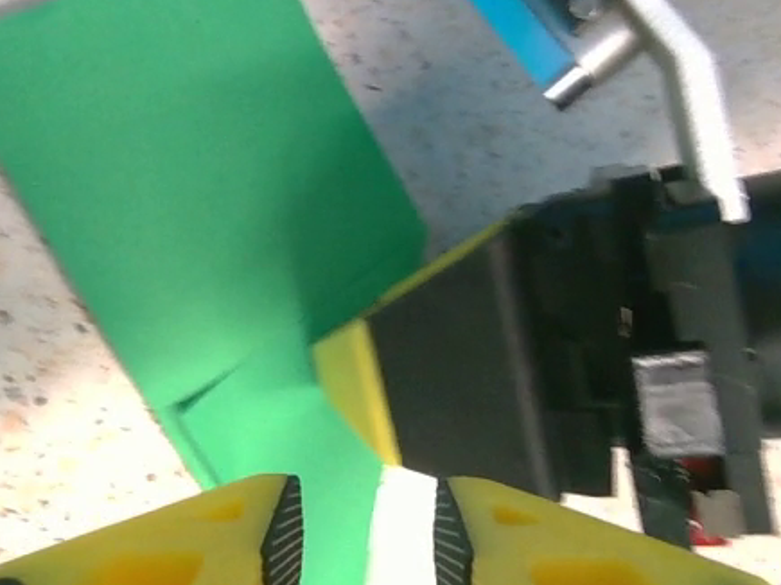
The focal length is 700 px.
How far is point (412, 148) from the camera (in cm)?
21.6
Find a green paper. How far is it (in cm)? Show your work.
Position in the image: (173, 128)
Opposite edges: (128, 370), (408, 199)
Span in the image = √((408 - 128)² + (370 - 199)²) = 328 px
True span ≈ 9.4 cm
Depth = focal length · true span / span in the image = 700 · 9.4 / 328 = 20.1 cm
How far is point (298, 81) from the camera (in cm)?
20.2
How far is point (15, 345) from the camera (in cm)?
16.4
